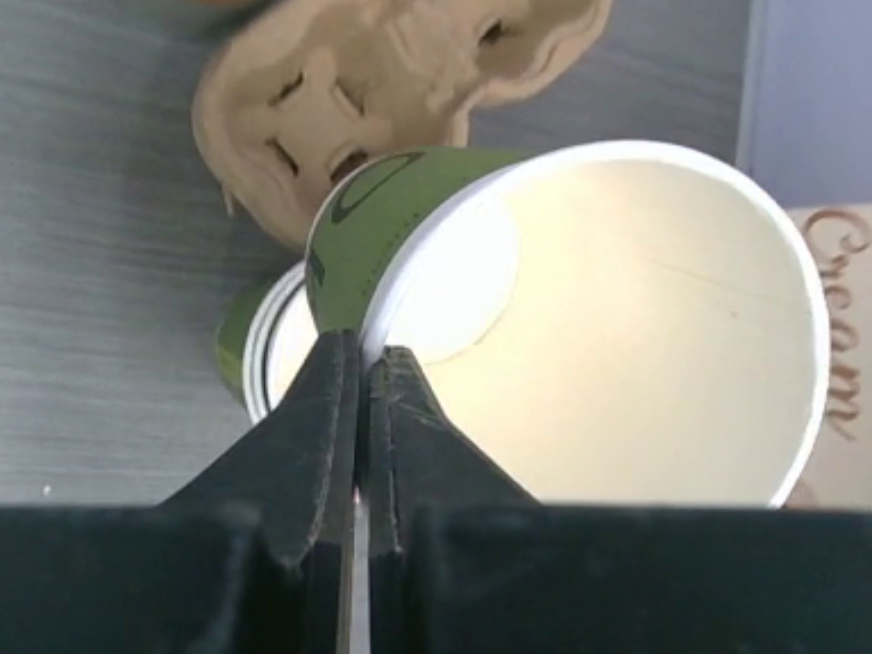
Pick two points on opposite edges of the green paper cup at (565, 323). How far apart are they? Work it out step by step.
Actual span ≈ 9.1 cm
Edge pixels: (316, 323), (827, 323)
Span in the image = 827 - 316 = 511 px
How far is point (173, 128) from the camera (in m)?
0.42
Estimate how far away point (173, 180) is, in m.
0.41
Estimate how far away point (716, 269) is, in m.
0.17
